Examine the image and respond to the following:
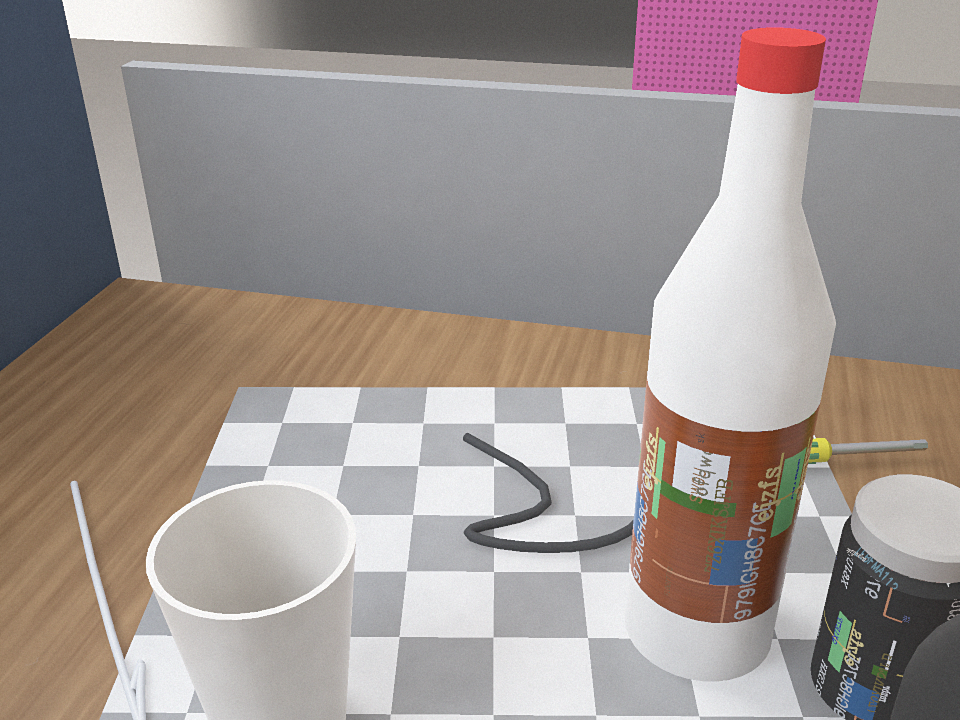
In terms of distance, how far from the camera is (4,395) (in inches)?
28.22

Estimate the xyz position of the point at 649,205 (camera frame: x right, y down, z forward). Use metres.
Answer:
(0.141, -0.128, 0.818)

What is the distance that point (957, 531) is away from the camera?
41.3 cm

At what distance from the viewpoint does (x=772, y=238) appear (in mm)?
385

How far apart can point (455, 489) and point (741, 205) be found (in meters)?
0.296

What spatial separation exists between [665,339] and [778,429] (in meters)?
0.060

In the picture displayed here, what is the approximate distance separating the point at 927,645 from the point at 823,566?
379 mm

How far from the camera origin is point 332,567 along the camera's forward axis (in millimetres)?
447

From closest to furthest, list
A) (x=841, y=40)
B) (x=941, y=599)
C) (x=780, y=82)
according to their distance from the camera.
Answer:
(x=780, y=82) → (x=941, y=599) → (x=841, y=40)

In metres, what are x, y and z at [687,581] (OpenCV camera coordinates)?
(0.096, 0.103, 0.458)

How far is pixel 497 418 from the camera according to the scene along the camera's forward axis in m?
0.685

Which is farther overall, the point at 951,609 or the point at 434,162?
the point at 434,162

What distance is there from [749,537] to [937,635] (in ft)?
0.807

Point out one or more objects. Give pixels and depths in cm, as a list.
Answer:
- bottle (733, 387): 40.0 cm

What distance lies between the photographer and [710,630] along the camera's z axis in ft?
1.537

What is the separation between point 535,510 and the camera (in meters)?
0.591

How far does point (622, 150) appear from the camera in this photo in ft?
2.626

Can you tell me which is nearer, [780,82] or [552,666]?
[780,82]
